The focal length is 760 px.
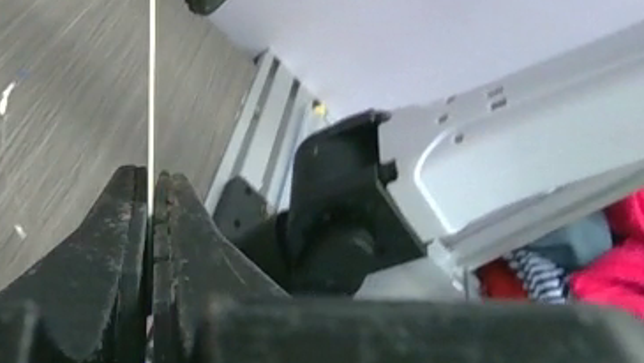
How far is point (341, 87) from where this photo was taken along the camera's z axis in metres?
0.778

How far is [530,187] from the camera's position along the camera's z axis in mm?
418

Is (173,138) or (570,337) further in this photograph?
(173,138)

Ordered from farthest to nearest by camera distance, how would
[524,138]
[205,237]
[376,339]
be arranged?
[524,138] > [205,237] > [376,339]

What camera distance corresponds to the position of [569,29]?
72.1 cm

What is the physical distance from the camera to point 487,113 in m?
0.410

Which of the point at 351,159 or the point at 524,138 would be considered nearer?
the point at 524,138

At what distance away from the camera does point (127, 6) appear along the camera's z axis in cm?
59.9

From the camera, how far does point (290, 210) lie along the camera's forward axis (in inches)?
17.54

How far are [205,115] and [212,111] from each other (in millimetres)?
15

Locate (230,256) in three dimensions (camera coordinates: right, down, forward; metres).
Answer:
(-0.012, 0.010, 0.100)

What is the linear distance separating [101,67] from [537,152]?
0.296 meters

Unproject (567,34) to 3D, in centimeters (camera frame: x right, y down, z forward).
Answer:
(21.3, -13.3, 72.4)

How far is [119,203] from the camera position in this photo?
120 mm

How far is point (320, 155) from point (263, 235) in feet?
0.216

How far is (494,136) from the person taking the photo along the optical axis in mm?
405

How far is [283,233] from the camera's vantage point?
1.560ft

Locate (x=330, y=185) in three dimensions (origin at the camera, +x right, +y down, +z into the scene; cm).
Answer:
(0.3, 0.2, 43.3)

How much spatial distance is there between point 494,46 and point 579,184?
0.347 metres

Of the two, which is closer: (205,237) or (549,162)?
(205,237)

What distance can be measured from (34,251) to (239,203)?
194 mm

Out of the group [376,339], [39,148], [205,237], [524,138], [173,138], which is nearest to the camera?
[376,339]

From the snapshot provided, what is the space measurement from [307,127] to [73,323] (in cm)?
67.0
